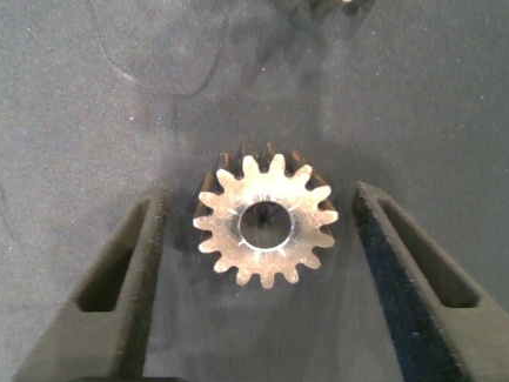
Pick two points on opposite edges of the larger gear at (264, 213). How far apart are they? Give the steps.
True size ≈ 3.5 cm
Edge pixels: (251, 155), (277, 271)
Size in the image = √((277 - 251)² + (271 - 155)²) = 119 px
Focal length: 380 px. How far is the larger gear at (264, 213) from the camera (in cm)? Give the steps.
Distance from the camera = focal length × true size / size in the image = 380 × 3.5 / 119 = 11.2 cm
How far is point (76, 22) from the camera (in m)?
0.12
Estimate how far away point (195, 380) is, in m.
0.16
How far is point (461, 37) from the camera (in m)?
0.11
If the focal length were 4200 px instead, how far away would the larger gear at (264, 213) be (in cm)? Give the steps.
Distance from the camera = focal length × true size / size in the image = 4200 × 3.5 / 119 = 123.5 cm
